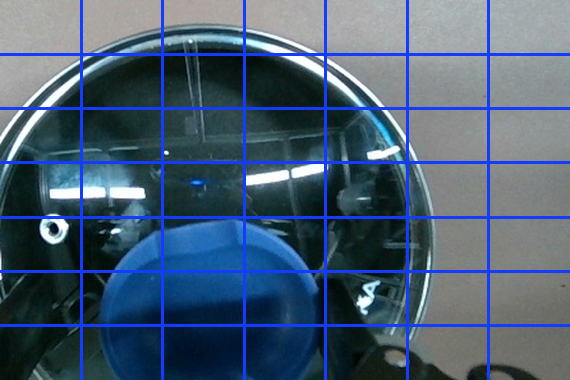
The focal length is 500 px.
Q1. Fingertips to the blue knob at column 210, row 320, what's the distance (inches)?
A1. 0.9

